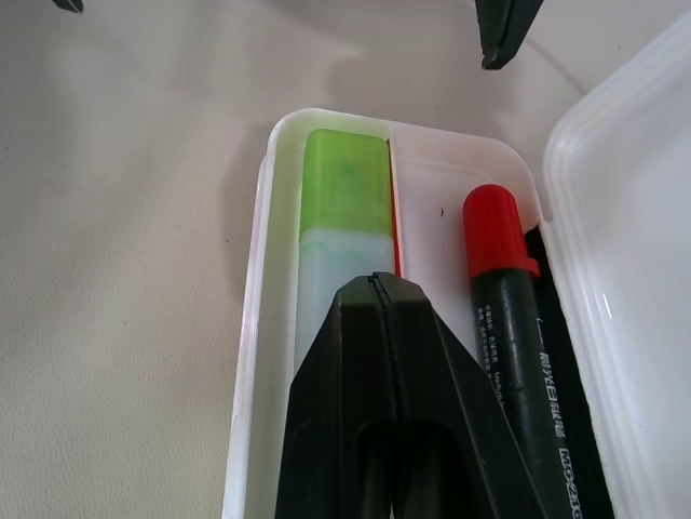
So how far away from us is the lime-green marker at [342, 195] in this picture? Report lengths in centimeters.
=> 11.9
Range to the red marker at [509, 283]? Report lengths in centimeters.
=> 11.9
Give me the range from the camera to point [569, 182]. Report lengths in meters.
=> 0.130
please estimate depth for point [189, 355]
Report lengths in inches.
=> 4.4
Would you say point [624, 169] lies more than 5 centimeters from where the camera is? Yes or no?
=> yes
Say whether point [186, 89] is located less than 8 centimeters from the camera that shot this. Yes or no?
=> no
